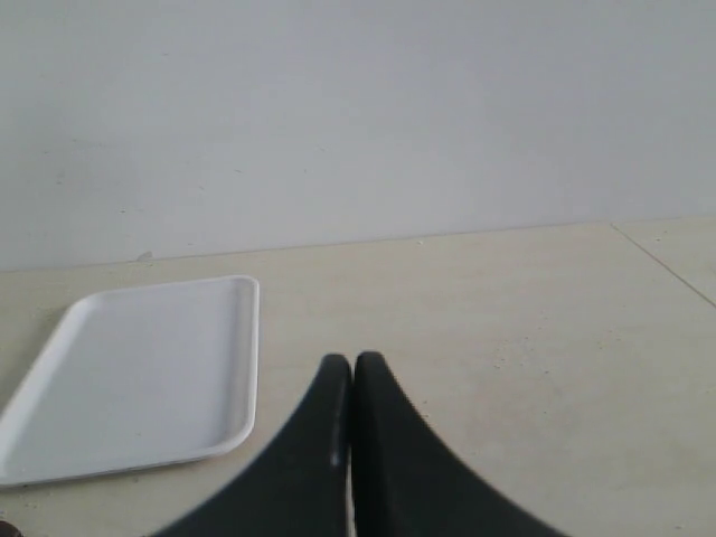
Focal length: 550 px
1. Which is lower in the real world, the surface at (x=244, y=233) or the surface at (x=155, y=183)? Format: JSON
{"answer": "surface at (x=244, y=233)"}
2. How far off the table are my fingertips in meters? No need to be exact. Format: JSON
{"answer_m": 0.21}
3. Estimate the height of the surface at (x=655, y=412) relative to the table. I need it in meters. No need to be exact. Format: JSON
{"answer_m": 0.00}
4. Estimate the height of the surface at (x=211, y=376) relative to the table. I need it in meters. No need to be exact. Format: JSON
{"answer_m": 0.00}
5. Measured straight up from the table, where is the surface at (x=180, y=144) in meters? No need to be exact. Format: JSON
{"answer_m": 0.14}
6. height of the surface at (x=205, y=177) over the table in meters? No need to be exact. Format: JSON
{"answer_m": 0.10}
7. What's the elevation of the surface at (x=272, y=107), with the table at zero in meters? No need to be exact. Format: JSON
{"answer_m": 0.17}
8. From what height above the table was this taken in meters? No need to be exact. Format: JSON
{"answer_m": 0.29}
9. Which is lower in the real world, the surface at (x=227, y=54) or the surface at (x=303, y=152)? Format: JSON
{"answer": "surface at (x=303, y=152)"}
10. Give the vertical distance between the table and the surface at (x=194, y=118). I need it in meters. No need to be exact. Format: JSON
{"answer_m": 0.17}
